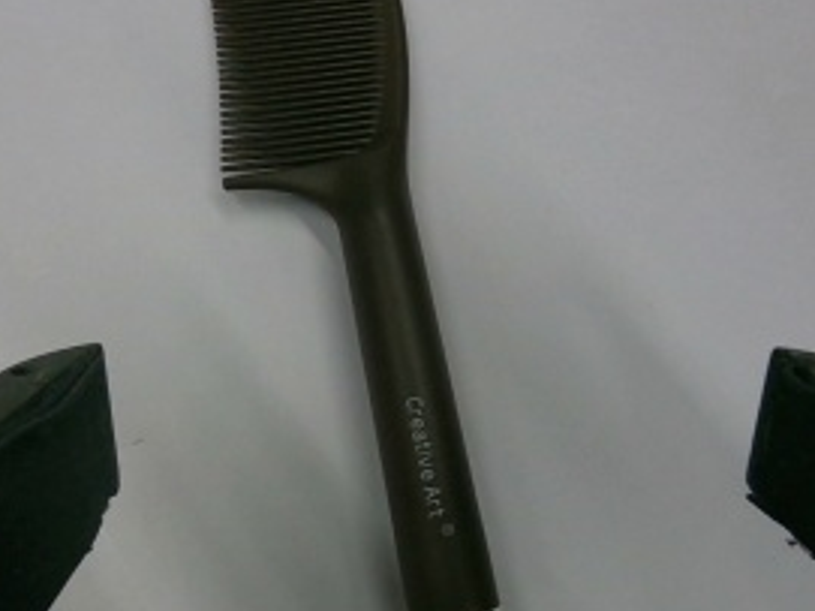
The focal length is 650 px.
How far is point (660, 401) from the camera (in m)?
0.166
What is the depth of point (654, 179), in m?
0.182
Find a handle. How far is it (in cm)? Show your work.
Position in the image: (449, 582)
Opposite edges: (374, 412), (451, 397)
Span in pixels = √((451 − 374)² + (412 − 397)²) = 78 px
Actual span ≈ 1.6 cm
Distance from the camera = focal length × actual span ÷ span in pixels = 650 × 1.6 ÷ 78 = 13.3 cm
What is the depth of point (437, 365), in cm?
14.1
